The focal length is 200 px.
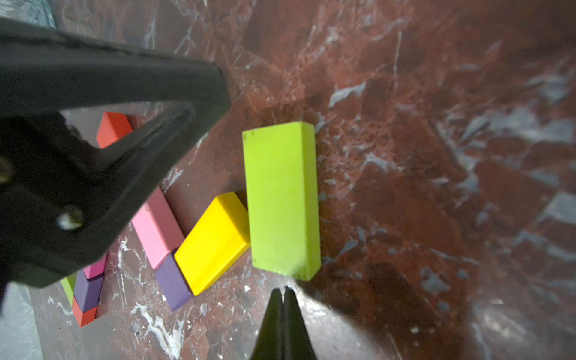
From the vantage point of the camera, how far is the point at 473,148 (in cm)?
6.5

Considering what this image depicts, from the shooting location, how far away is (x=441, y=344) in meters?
0.074

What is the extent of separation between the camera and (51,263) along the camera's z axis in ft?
0.205

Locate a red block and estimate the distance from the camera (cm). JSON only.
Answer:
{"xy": [113, 127], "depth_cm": 15.8}

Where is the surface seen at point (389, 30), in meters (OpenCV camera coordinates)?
(0.039, -0.050, 0.073)

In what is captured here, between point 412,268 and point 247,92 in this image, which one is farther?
point 247,92

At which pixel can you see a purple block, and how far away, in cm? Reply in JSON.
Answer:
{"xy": [173, 285], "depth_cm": 13.5}

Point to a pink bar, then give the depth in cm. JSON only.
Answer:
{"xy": [157, 227], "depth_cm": 14.0}

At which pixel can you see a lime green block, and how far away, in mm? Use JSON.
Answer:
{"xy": [282, 199], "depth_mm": 86}

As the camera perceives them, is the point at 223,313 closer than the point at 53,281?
No

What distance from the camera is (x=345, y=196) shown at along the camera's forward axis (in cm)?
8.7

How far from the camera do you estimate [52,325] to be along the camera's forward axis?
41.4 cm

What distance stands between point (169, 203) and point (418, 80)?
16.5cm

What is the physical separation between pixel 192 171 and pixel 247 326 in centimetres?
9.9

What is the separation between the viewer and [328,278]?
0.310 feet

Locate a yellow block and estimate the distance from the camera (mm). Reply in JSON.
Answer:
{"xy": [215, 243], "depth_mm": 112}

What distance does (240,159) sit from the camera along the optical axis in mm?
114

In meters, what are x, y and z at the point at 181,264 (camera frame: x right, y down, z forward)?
(-0.064, 0.050, 0.130)

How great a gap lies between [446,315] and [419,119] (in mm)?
66

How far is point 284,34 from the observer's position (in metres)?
0.093

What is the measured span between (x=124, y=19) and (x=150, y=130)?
14.5 centimetres

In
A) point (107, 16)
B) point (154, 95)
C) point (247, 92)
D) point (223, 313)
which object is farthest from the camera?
point (107, 16)
